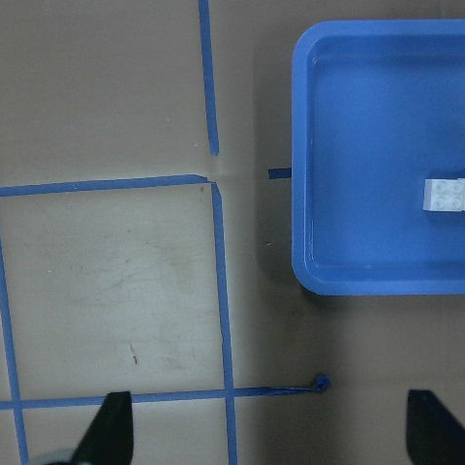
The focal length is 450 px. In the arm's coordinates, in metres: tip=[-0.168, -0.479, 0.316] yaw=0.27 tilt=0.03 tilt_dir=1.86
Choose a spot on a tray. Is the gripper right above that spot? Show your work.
Tray: at (403, 102)
Where the gripper would land: (251, 263)
Gap right in the image ≈ 0.159 m
Gap up in the image ≈ 0.165 m
Image right, in the arm's axes = (cos(yaw), sin(yaw)) = (cos(0.27), sin(0.27)) = (0.964, 0.267)
Image up, in the arm's axes = (-sin(yaw), cos(yaw)) = (-0.267, 0.964)
Move = gap right × image right + gap up × image up = 0.159 × (0.964, 0.267) + 0.165 × (-0.267, 0.964) = (0.109, 0.202) m
New position = tip + move = (-0.168, -0.479) + (0.109, 0.202) = (-0.059, -0.277) m
Length of the move = √(0.109² + 0.202²) = 0.230 m
Lined up (within 0.02 m)? 0.230 ≥ 0.02, so no
